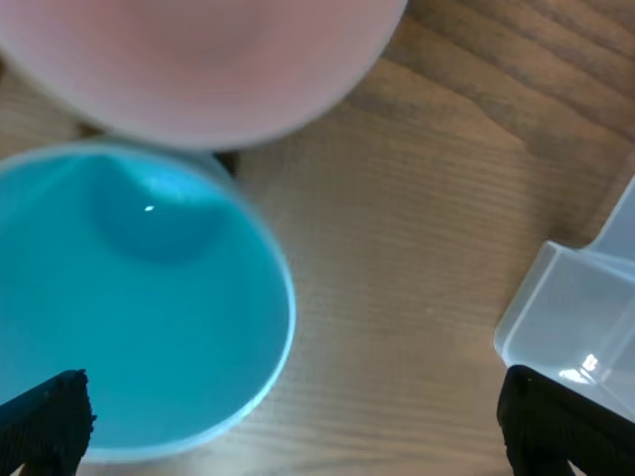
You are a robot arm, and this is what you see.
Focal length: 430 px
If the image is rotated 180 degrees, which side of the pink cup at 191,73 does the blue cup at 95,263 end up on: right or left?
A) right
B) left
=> A
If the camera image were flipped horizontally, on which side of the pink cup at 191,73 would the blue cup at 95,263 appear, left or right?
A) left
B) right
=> B
